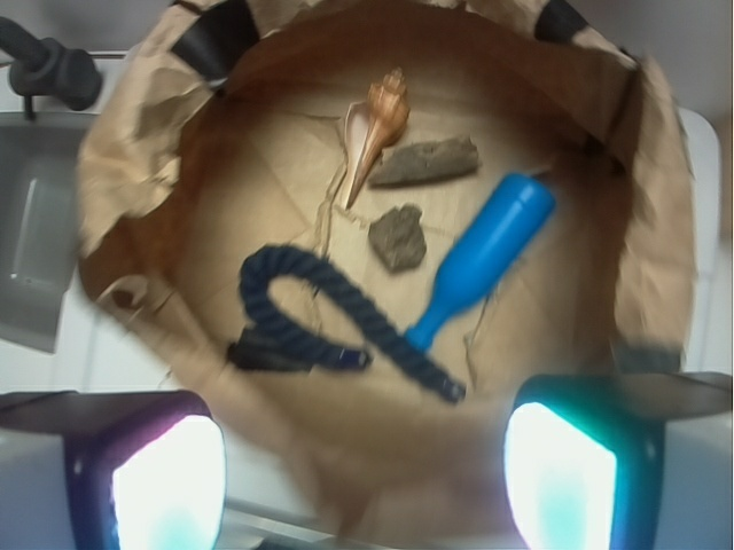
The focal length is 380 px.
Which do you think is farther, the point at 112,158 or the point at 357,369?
the point at 357,369

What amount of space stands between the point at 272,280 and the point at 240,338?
0.044 metres

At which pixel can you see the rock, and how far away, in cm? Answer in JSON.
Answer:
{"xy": [397, 237], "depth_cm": 24.4}

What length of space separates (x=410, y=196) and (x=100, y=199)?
0.590 feet

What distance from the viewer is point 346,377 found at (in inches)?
9.67

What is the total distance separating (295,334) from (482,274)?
4.85 inches

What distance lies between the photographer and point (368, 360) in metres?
0.245

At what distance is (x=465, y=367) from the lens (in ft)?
0.798

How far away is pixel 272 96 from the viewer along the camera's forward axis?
26.1cm

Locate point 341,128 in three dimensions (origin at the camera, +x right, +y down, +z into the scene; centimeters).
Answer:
(-0.5, -10.4, 25.9)

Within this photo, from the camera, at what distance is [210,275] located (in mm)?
251

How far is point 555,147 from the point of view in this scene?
0.809 ft

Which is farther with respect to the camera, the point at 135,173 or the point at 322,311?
the point at 322,311

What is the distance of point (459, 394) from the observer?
0.241m

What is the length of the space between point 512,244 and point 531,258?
3.1 centimetres

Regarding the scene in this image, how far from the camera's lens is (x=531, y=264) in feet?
0.803

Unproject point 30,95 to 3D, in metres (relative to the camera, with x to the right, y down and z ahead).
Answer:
(-0.275, -0.160, 0.296)
